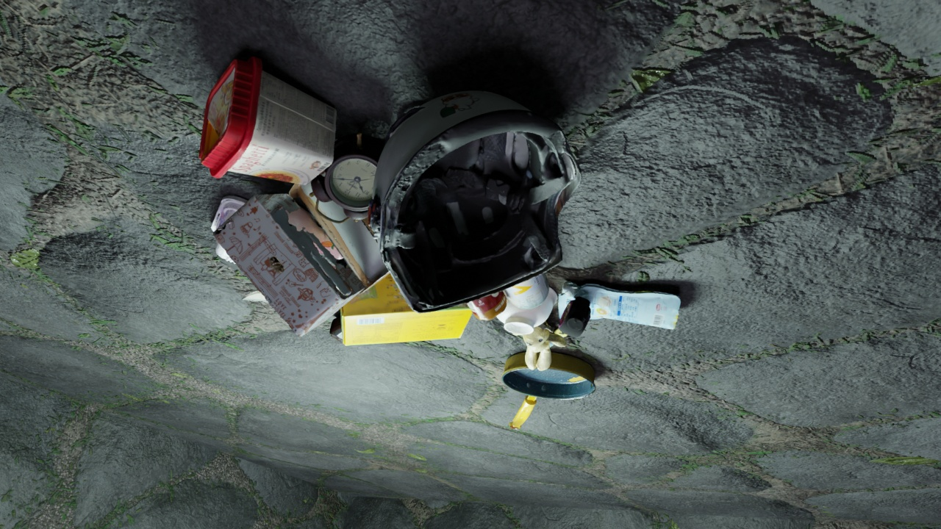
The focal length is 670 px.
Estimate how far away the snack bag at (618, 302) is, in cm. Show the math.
Edge pixels: (558, 297), (679, 312)
Real size ≈ 19.6 cm
Size in the image = √((679 − 558)² + (312 − 297)²) = 122 px
Depth = focal length × real size / size in the image = 670 × 19.6 / 122 = 107.6 cm
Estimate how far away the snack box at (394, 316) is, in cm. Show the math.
Edge pixels: (340, 319), (471, 312)
Real size ≈ 21.9 cm
Size in the image = √((471 − 340)² + (319 − 312)²) = 131 px
Depth = focal length × real size / size in the image = 670 × 21.9 / 131 = 112.0 cm
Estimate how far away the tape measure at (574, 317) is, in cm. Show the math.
Edge pixels: (586, 298), (566, 335)
Real size ≈ 6.6 cm
Size in the image = √((586 − 566)² + (335 − 298)²) = 42 px
Depth = focal length × real size / size in the image = 670 × 6.6 / 42 = 105.3 cm
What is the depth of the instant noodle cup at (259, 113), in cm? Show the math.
Edge pixels: (203, 120), (336, 120)
Real size ≈ 15.0 cm
Size in the image = 336 − 203 = 133 px
Depth = focal length × real size / size in the image = 670 × 15.0 / 133 = 75.6 cm
